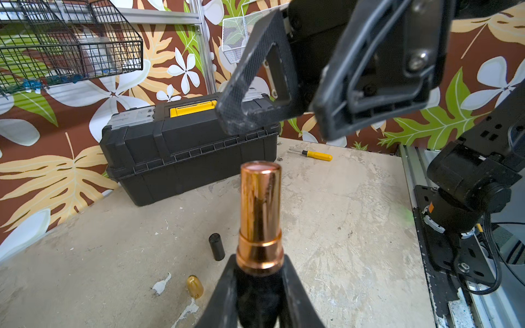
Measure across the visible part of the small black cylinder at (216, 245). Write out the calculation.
Actual size ≈ 5.1 cm
Edge pixels: (213, 233), (220, 260)
Size in the image = √((220 − 213)² + (260 − 233)²) = 28 px
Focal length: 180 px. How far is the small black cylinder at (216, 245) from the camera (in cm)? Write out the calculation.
Depth = focal length × actual size ÷ size in the image = 180 × 5.1 ÷ 28 = 32.8 cm
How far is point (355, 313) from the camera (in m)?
0.255
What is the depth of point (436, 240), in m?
0.323
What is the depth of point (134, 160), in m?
0.391
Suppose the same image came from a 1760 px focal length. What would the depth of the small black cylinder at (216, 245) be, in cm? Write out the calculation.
Depth = focal length × actual size ÷ size in the image = 1760 × 5.1 ÷ 28 = 320.6 cm
